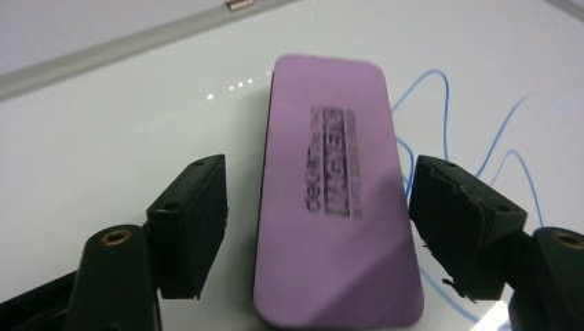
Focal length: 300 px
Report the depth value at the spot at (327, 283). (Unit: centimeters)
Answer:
Approximately 8.9 cm
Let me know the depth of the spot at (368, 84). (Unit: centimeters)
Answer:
Approximately 13.4 cm
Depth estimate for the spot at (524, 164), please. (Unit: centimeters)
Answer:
Approximately 15.5 cm
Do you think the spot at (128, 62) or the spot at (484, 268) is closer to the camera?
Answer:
The spot at (484, 268)
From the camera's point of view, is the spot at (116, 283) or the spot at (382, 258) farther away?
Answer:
The spot at (382, 258)
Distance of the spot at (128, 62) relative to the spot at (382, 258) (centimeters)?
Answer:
Approximately 16.4 cm
